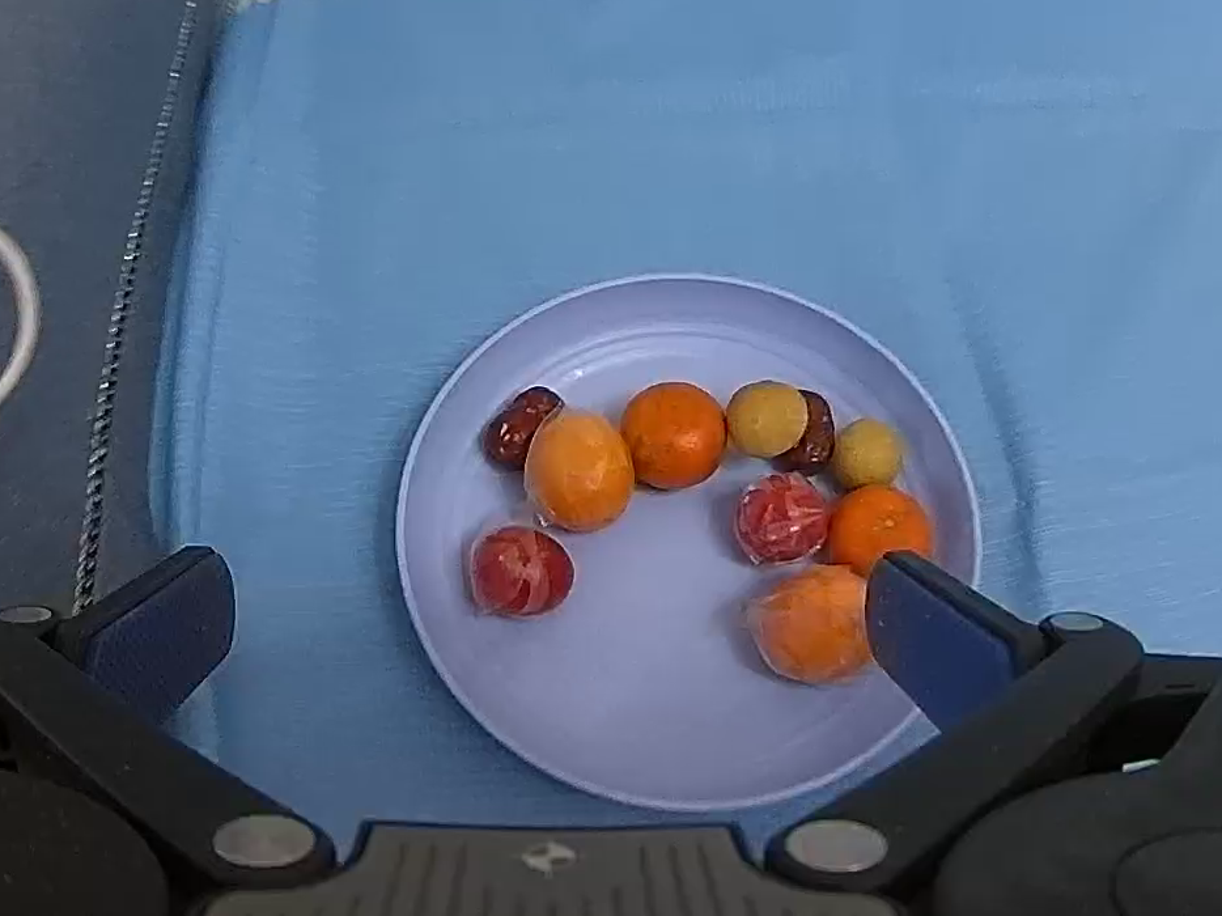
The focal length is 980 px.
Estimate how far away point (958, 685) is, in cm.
10.8
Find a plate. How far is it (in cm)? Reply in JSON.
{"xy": [639, 691], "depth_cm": 30.2}
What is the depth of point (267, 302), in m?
0.391
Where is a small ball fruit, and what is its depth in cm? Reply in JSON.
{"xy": [806, 626], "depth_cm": 28.4}
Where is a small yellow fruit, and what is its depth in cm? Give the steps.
Position in the image: (769, 414)
Opposite edges: (726, 419), (806, 419)
Size in pixels = 806 - 726 = 80 px
True size ≈ 2.8 cm
Depth = focal length × true size / size in pixels = 980 × 2.8 / 80 = 34.3 cm
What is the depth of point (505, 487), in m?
0.342
